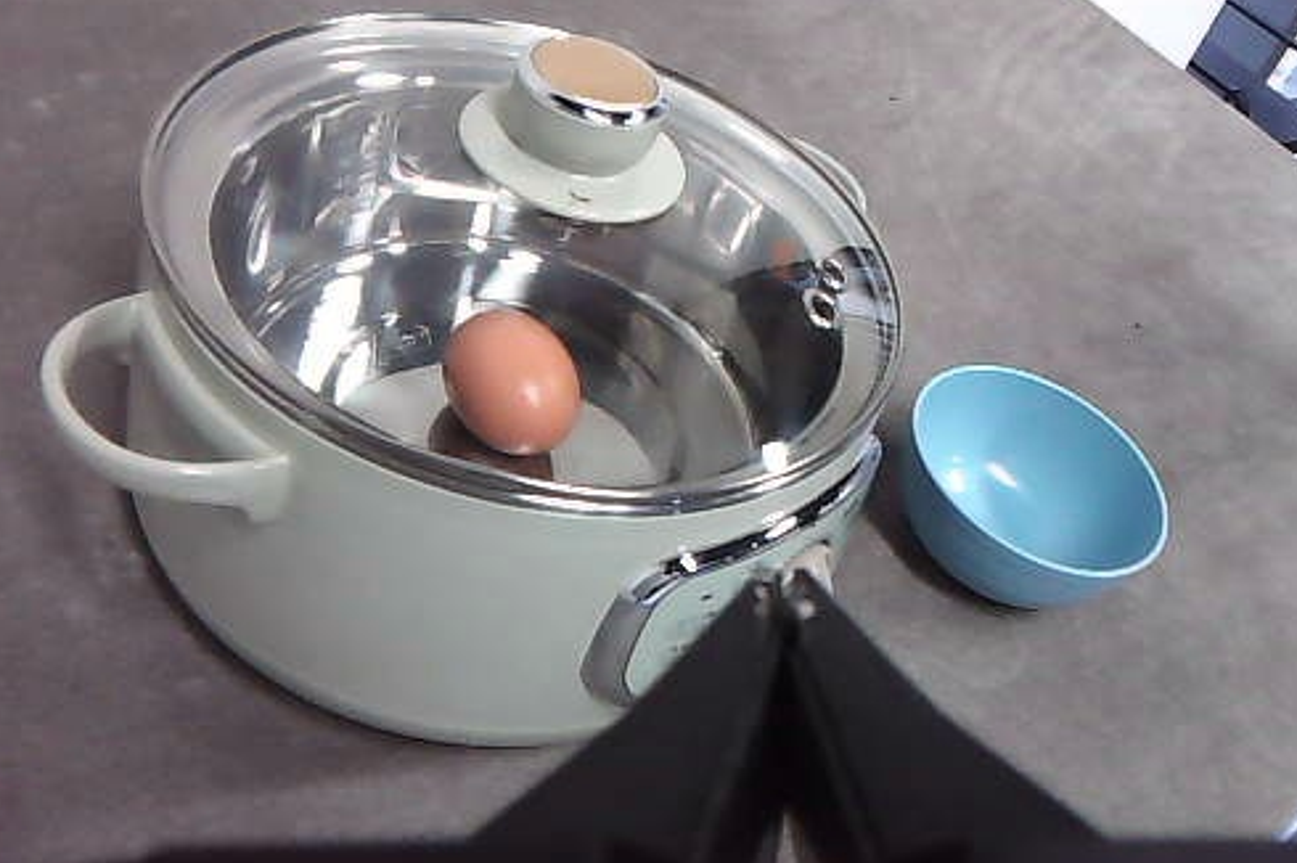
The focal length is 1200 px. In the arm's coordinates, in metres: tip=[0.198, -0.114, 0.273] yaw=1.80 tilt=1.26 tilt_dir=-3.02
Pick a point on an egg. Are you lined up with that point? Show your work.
Egg: pixel (512, 379)
Going straight down, the gripper lands: below the image
Error right in the image ≈ -0.040 m
Error up in the image ≈ 0.230 m
Image right, in the arm's axes = (cos(yaw), sin(yaw)) = (cos(1.80), sin(1.80)) = (-0.227, 0.974)
Image up, in the arm's axes = (-sin(yaw), cos(yaw)) = (-0.974, -0.227)
Move = error right × image right + error up × image up = -0.040 × (-0.227, 0.974) + 0.230 × (-0.974, -0.227) = (-0.215, -0.091) m
Target = tip + move = (0.198, -0.114) + (-0.215, -0.091) = (-0.017, -0.205) m
Distance to move = √((-0.215)² + (-0.091)²) = 0.233 m
Lined up (within 0.02 m)? 0.233 ≥ 0.02, so no
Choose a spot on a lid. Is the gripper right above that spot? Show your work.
Lid: pixel (371, 181)
Going straight down, the gripper lands: below the image
Error right in the image ≈ -0.104 m
Error up in the image ≈ 0.292 m
Image right, in the arm's axes = (cos(yaw), sin(yaw)) = (cos(1.80), sin(1.80)) = (-0.227, 0.974)
Image up, in the arm's axes = (-sin(yaw), cos(yaw)) = (-0.974, -0.227)
Move = error right × image right + error up × image up = -0.104 × (-0.227, 0.974) + 0.292 × (-0.974, -0.227) = (-0.261, -0.168) m
Target = tip + move = (0.198, -0.114) + (-0.261, -0.168) = (-0.063, -0.282) m
Distance to move = √((-0.261)² + (-0.168)²) = 0.310 m
Lined up (within 0.02 m)? 0.310 ≥ 0.02, so no
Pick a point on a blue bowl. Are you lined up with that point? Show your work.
Blue bowl: pixel (1036, 499)
Going straight down, the gripper lands: below the image
Error right in the image ≈ 0.198 m
Error up in the image ≈ 0.299 m
Image right, in the arm's axes = (cos(yaw), sin(yaw)) = (cos(1.80), sin(1.80)) = (-0.227, 0.974)
Image up, in the arm's axes = (-sin(yaw), cos(yaw)) = (-0.974, -0.227)
Move = error right × image right + error up × image up = 0.198 × (-0.227, 0.974) + 0.299 × (-0.974, -0.227) = (-0.336, 0.125) m
Target = tip + move = (0.198, -0.114) + (-0.336, 0.125) = (-0.138, 0.011) m
Distance to move = √((-0.336)² + 0.125²) = 0.358 m
Lined up (within 0.02 m)? 0.358 ≥ 0.02, so no
